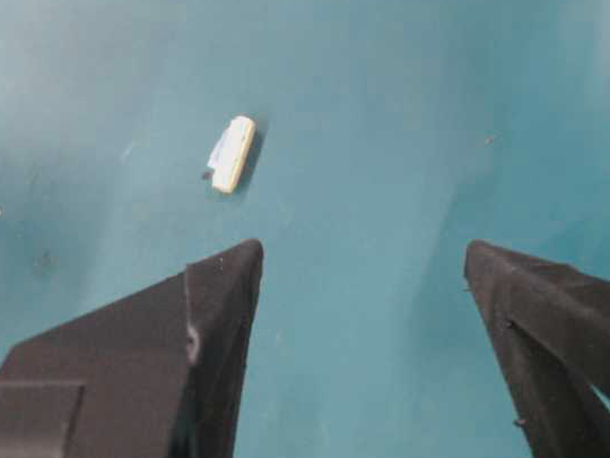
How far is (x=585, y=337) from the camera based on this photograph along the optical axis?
10.3cm

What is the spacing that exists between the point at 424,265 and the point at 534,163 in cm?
4.9

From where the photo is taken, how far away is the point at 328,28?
0.24 metres

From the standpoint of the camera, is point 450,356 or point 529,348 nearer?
point 529,348

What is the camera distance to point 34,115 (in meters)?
0.23

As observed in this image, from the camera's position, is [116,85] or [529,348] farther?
[116,85]

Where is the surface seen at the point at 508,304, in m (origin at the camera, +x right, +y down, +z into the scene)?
(0.038, 0.014, 0.136)

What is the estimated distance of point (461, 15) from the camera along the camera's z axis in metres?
0.24

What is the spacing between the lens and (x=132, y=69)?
0.762ft

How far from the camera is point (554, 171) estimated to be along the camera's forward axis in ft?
0.78

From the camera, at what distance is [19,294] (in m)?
0.22

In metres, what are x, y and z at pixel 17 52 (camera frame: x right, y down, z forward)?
(-0.091, -0.056, 0.231)

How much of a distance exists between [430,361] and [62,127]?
0.14m

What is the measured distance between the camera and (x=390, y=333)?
226 mm

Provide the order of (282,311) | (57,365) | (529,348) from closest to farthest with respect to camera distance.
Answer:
(57,365) < (529,348) < (282,311)

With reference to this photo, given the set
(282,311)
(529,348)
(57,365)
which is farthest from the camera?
(282,311)

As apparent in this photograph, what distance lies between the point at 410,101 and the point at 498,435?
107mm

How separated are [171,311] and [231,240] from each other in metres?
0.13

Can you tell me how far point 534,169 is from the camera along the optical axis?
23.6cm

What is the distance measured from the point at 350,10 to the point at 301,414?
129 millimetres

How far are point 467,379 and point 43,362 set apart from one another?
165mm

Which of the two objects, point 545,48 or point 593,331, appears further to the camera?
point 545,48

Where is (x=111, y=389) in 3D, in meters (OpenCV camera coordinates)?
(-0.021, 0.017, 0.079)
